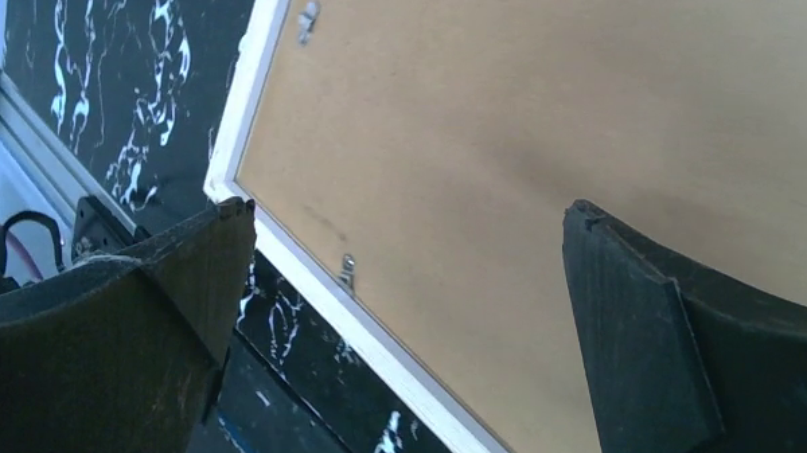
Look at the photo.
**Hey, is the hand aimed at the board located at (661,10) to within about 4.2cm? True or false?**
False.

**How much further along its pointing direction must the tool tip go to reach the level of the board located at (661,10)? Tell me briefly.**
Along the tool axis, the board located at (661,10) sits beyond the tool tip by 7.2cm.

